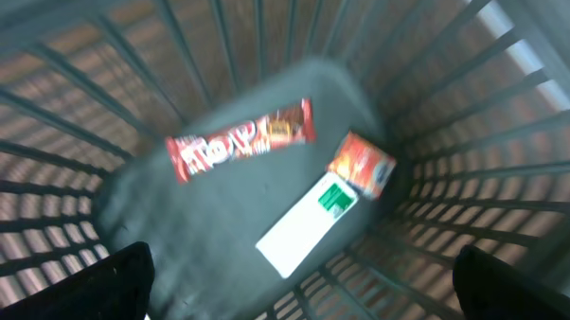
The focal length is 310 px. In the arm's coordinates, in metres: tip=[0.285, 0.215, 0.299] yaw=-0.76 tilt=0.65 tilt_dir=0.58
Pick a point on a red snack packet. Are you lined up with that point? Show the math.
Red snack packet: at (282, 129)
Where the gripper would land if lowered straight down: (262, 219)
Gap right in the image: about 0.021 m
Gap up in the image: about 0.112 m
Image right, in the arm's axes = (cos(yaw), sin(yaw)) = (cos(-0.76), sin(-0.76)) = (0.725, -0.689)
Image up, in the arm's axes = (-sin(yaw), cos(yaw)) = (0.689, 0.725)
Move = gap right * image right + gap up * image up = 0.021 * (0.725, -0.689) + 0.112 * (0.689, 0.725) = (0.092, 0.067) m
Target = tip + move = (0.285, 0.215) + (0.092, 0.067) = (0.377, 0.282) m
Distance to move = sqrt(0.092^2 + 0.067^2) = 0.114 m
Lined up (within 0.02 m)? 0.114 >= 0.02, so no
